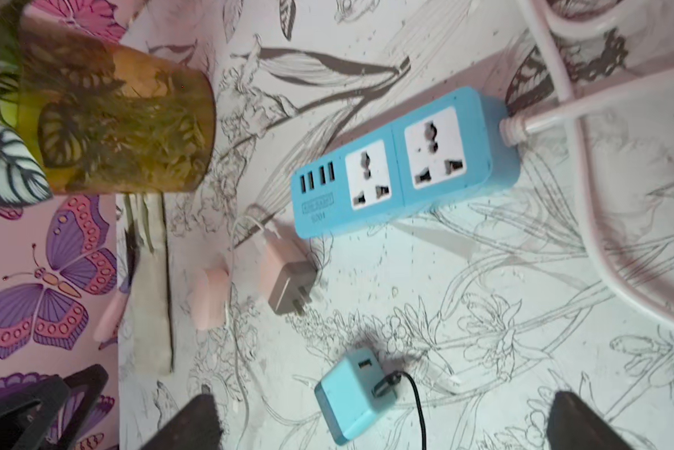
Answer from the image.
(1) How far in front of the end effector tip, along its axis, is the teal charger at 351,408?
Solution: About 10.3 centimeters.
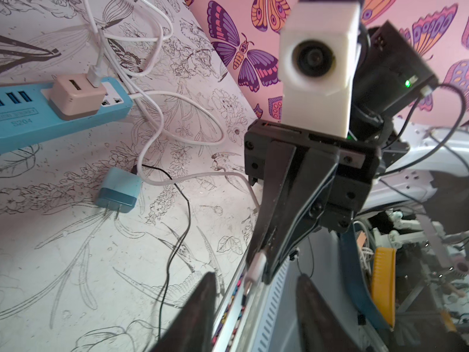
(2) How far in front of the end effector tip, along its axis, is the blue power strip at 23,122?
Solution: About 14.1 centimeters.
